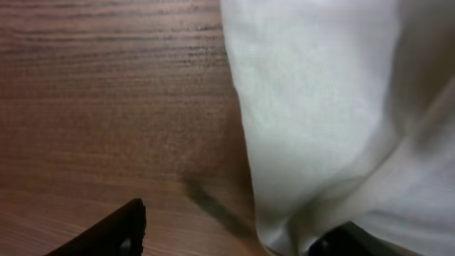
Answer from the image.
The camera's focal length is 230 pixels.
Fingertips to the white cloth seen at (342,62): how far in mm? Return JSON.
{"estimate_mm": 70}
